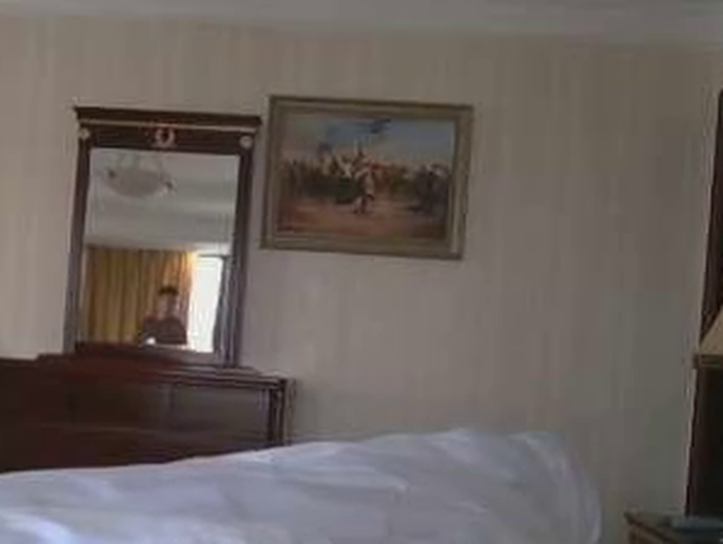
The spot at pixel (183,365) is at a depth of 369cm.
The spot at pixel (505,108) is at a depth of 385cm.
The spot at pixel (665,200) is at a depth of 381cm.
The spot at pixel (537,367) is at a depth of 375cm.
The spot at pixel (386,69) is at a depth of 387cm.
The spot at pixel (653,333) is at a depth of 376cm.
